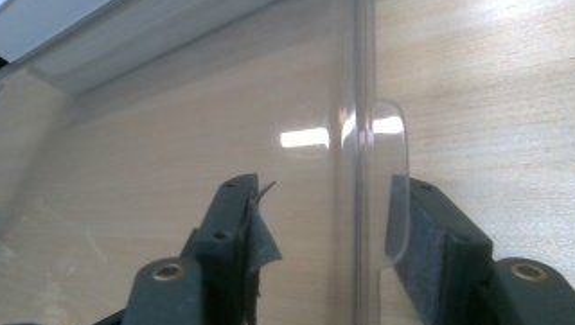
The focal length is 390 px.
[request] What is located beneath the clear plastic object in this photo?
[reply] A pale surface with a wood-grain pattern lies beneath the clear plastic object.
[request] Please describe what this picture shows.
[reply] The picture shows the dark jaws of a gripper positioned on either side of the edge of a transparent plastic object, which rests on a light wood-grain surface.
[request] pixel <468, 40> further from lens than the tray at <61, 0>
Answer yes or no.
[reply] No
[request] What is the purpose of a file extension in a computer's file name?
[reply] A file extension indicates the format of a file, which helps the computer determine which program should open it.
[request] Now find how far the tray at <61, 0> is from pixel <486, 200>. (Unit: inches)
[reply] My estimate is 9.8 in.
